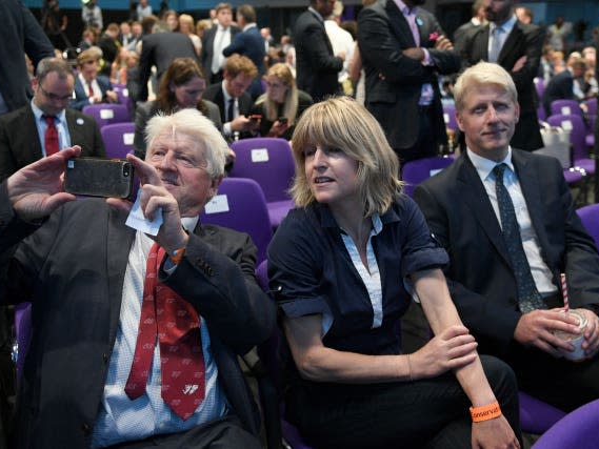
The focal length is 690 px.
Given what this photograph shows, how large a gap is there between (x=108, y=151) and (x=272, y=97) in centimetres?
119

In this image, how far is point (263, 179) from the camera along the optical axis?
3.98 m

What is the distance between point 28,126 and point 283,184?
1.42 metres

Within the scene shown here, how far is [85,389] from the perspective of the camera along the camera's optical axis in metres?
1.51

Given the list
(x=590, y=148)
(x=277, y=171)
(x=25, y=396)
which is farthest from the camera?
(x=590, y=148)

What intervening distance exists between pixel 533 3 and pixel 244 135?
15919mm

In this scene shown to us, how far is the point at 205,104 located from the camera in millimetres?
4094

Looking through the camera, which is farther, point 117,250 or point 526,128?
point 526,128

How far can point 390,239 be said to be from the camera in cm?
187

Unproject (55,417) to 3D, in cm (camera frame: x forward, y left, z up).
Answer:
(150, 54, -42)

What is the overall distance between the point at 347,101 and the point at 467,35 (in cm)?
307

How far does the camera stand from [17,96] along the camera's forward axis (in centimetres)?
367

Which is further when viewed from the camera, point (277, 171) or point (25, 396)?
point (277, 171)

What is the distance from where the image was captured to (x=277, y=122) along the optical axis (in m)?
4.62

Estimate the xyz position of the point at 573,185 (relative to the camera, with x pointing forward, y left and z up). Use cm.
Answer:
(529, -211, 30)

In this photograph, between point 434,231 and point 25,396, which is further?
point 434,231

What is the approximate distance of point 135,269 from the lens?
5.53 feet

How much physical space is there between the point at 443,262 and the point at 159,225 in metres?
0.78

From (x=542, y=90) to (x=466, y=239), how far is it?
8007 mm

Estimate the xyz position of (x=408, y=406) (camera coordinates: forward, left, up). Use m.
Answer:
(1.66, -0.26, -0.44)

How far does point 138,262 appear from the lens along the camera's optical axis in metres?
1.70

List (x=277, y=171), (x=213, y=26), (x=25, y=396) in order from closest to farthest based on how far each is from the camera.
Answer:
(x=25, y=396)
(x=277, y=171)
(x=213, y=26)

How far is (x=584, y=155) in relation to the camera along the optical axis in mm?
5931
